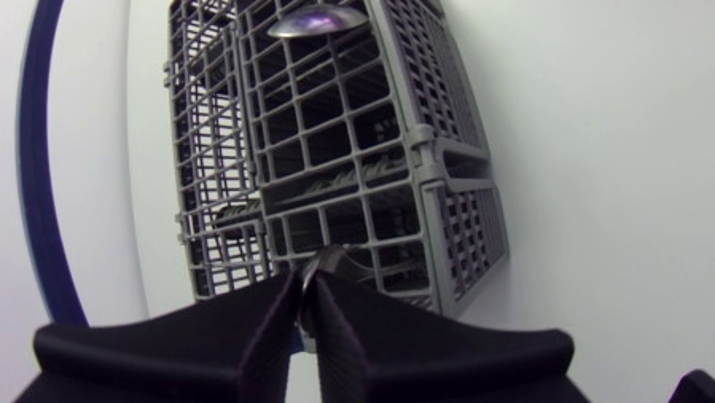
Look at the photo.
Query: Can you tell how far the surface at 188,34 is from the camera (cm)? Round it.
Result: 19 cm
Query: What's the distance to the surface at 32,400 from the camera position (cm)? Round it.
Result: 3 cm
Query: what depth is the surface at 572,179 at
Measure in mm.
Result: 182 mm
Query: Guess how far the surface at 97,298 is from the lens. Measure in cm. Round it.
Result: 45 cm
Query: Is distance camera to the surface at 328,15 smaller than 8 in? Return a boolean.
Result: true
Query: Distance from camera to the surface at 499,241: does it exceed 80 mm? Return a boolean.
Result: true
